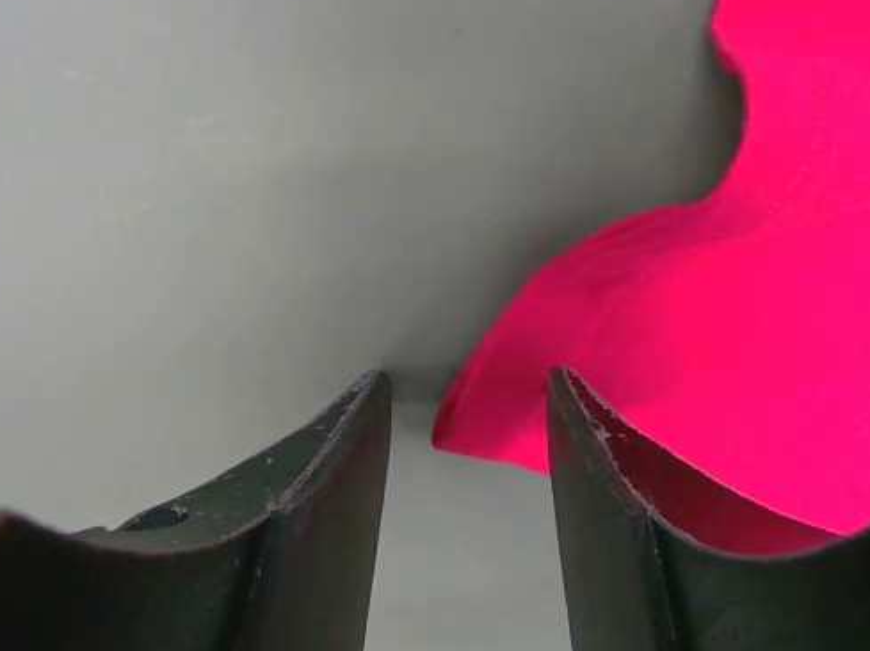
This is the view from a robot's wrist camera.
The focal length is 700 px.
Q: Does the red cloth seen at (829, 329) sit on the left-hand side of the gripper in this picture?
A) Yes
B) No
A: B)
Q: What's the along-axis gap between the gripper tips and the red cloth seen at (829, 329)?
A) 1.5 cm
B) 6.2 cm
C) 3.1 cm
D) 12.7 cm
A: A)
